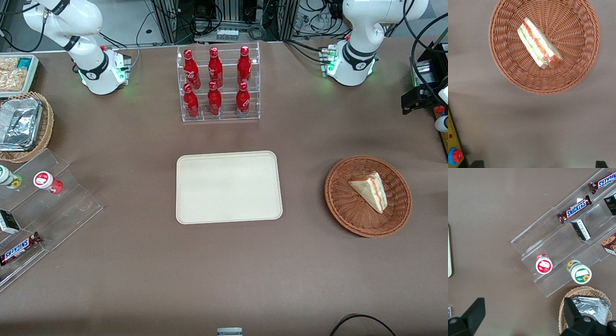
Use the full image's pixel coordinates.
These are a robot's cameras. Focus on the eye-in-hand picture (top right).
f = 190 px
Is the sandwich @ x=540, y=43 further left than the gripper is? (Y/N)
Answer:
Y
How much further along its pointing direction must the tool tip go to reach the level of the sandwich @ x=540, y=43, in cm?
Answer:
31.9 centimeters
